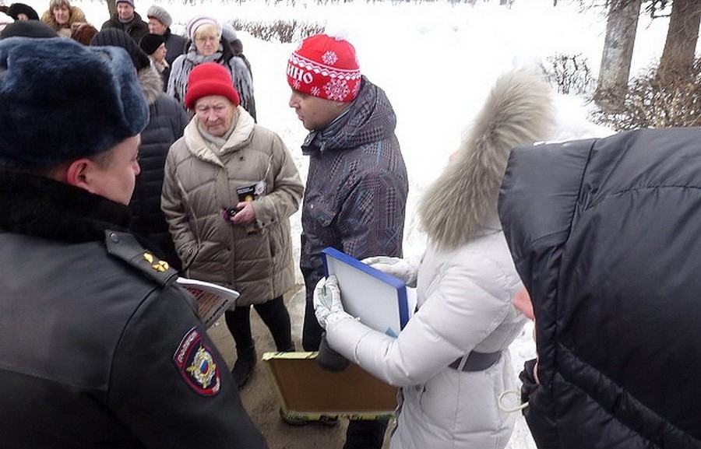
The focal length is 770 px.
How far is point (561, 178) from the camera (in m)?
1.338
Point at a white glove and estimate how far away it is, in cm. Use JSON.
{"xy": [396, 268], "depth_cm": 227.3}
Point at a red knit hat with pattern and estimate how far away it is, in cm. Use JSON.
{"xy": [325, 68], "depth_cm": 241.2}
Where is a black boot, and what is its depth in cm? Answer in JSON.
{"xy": [244, 366], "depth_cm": 319.5}
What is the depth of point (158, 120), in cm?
282.6
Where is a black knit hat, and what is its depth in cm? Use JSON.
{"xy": [123, 43], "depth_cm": 291.6}
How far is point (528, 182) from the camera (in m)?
1.364
